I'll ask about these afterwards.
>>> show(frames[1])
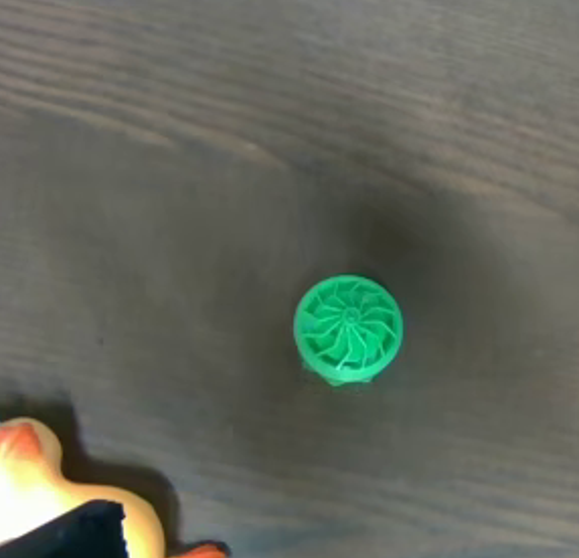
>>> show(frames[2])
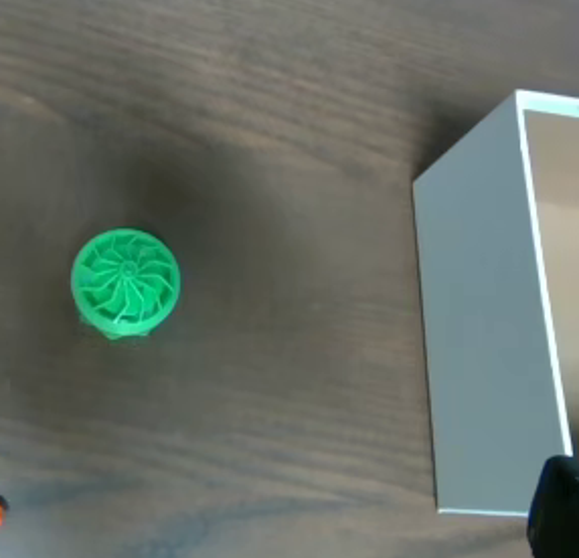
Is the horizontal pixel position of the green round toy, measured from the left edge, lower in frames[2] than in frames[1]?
yes
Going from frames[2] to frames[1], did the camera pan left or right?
left
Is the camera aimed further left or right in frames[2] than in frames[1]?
right
